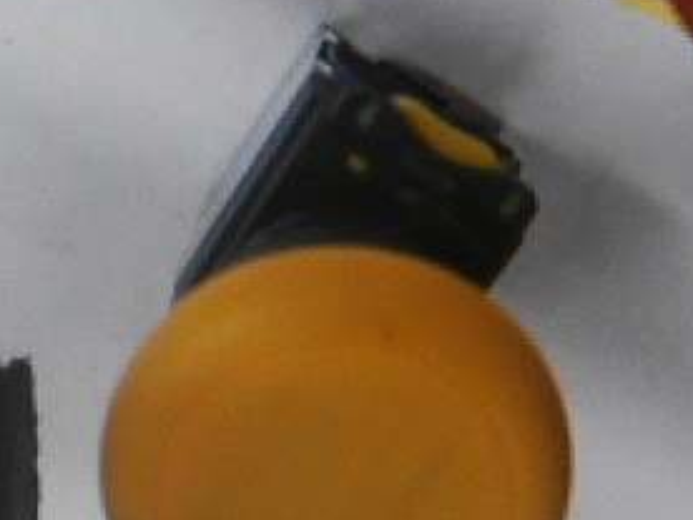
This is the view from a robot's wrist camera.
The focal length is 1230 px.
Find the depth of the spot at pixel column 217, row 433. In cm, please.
Estimated at 9.9 centimetres.

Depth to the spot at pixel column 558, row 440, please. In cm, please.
Approximately 10.1 centimetres.

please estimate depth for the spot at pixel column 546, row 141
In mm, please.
Somewhere near 168 millimetres.

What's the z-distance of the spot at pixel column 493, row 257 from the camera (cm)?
Its depth is about 13.5 centimetres.

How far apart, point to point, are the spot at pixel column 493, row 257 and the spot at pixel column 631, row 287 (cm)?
Looks like 4.9 centimetres.

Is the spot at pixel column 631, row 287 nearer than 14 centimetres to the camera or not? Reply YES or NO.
NO

